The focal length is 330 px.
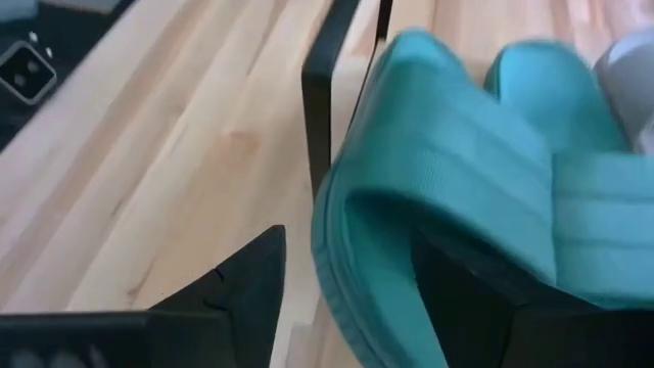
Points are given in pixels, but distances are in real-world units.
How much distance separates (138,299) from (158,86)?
21.7cm

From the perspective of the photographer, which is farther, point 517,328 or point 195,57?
point 195,57

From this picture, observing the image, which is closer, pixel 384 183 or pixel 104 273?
pixel 384 183

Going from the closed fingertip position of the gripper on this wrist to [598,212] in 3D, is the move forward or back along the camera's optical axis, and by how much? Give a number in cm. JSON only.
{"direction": "forward", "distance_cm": 6.6}

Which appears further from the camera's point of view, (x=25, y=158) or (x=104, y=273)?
(x=25, y=158)

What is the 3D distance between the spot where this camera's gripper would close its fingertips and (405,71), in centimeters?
8.8

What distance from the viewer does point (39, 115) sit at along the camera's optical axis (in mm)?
328

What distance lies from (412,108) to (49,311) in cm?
28.8

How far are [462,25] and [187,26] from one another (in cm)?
33.2

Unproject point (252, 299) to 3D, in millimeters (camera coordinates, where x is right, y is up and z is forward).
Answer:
(-14, -23, 66)

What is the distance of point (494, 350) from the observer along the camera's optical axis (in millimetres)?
67

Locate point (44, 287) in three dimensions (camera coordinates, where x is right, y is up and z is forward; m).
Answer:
(-0.212, -0.081, 0.249)

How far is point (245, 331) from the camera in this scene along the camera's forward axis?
0.063 m

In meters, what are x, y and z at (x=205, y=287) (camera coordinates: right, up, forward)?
(-0.023, -0.020, 0.064)

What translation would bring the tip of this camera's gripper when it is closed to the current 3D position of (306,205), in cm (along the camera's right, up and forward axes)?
(-2.6, -0.2, 17.5)

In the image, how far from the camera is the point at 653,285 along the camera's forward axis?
154 mm

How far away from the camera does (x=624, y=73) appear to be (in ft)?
0.826

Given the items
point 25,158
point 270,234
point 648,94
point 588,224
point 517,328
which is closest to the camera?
point 517,328

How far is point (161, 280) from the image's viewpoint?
0.253 m

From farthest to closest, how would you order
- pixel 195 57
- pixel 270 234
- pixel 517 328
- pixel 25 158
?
pixel 195 57 → pixel 25 158 → pixel 270 234 → pixel 517 328

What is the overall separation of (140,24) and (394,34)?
306 millimetres

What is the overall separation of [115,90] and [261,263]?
0.358 meters

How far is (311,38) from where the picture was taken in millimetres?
386

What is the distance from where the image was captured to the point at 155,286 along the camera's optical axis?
250mm

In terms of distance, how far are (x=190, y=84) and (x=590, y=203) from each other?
353mm

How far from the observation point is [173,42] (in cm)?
38.3

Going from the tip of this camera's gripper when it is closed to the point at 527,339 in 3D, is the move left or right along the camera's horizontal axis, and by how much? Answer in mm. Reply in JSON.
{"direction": "right", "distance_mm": 25}
